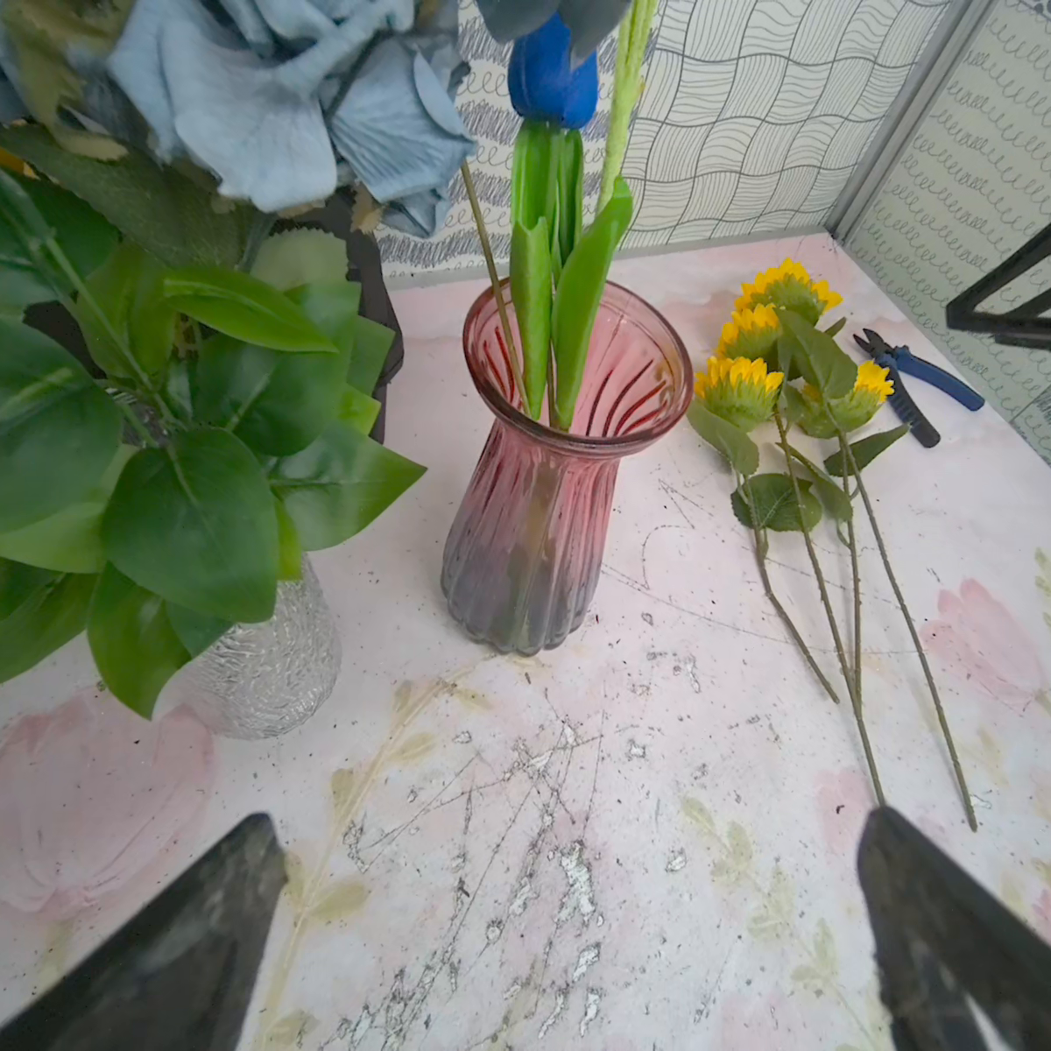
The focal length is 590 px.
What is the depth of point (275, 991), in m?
0.284
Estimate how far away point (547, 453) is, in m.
0.236
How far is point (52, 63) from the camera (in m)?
0.143
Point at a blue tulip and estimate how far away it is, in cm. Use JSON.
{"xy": [555, 93], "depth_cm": 20.4}
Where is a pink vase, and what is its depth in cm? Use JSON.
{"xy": [525, 538], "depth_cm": 30.4}
